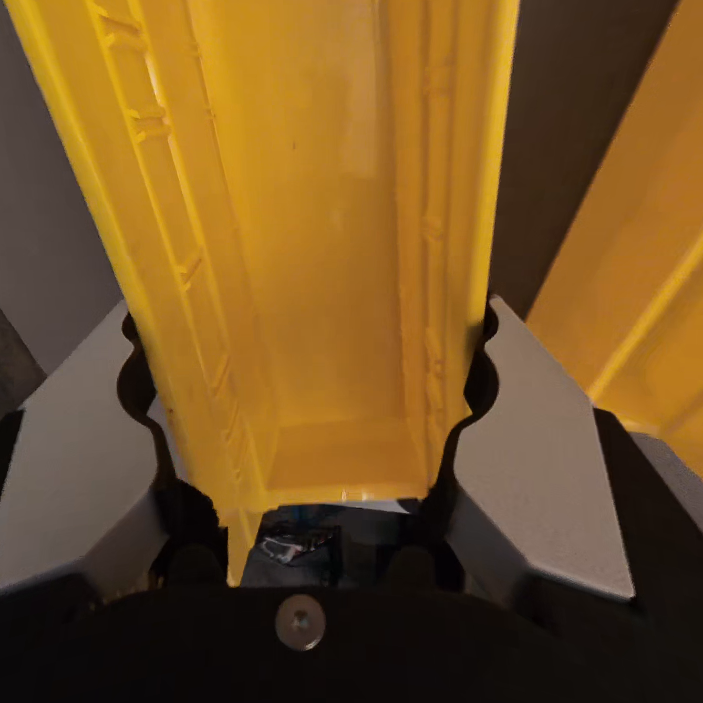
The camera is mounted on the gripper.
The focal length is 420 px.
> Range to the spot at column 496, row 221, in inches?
9.6 inches or so.
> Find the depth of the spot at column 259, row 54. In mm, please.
Looks like 153 millimetres.
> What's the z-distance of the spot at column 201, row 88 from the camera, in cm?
Maybe 15.2 centimetres.
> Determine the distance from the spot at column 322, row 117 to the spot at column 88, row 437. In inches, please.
Best guess: 5.9 inches.
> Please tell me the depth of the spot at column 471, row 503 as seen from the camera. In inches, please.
Approximately 2.8 inches.
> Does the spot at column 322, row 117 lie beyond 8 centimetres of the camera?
yep
